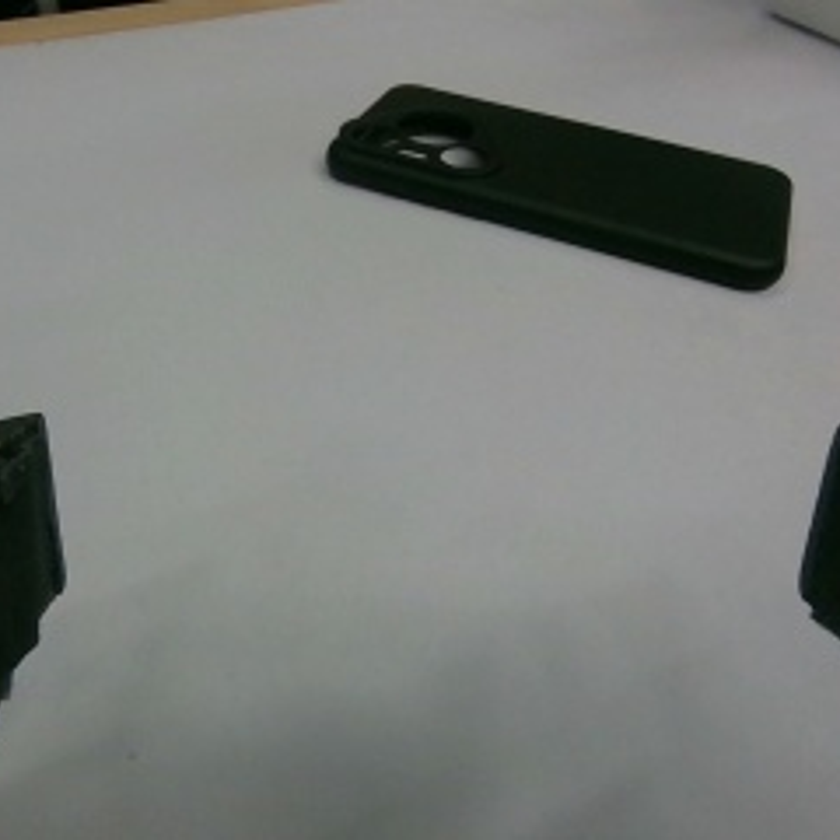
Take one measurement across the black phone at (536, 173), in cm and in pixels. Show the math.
True size ~ 16.3 cm
Edge pixels: (344, 125), (786, 236)
Apparent size = sqrt((786 - 344)**2 + (236 - 125)**2) = 456 px
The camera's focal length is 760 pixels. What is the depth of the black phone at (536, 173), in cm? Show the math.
Depth = focal length * true size / apparent size = 760 * 16.3 / 456 = 27.2 cm
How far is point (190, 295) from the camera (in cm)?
23.4
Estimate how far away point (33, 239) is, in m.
0.251
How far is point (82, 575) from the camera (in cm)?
16.4
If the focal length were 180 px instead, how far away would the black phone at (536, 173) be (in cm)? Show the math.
Depth = focal length * true size / apparent size = 180 * 16.3 / 456 = 6.4 cm
